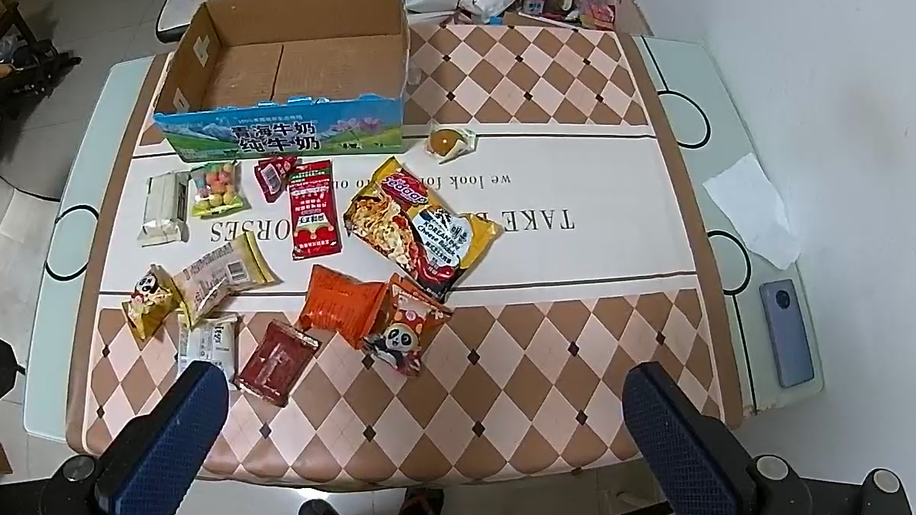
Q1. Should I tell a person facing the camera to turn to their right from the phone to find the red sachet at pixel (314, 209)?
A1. yes

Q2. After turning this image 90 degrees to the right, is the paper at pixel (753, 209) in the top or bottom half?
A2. bottom

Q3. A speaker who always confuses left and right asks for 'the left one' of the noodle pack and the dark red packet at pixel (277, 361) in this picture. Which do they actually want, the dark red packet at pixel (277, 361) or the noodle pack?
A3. the noodle pack

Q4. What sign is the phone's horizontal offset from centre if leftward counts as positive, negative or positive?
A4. negative

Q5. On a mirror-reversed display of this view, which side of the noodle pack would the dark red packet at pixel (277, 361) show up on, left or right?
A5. right

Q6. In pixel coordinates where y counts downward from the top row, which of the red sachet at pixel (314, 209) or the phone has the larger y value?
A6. the phone

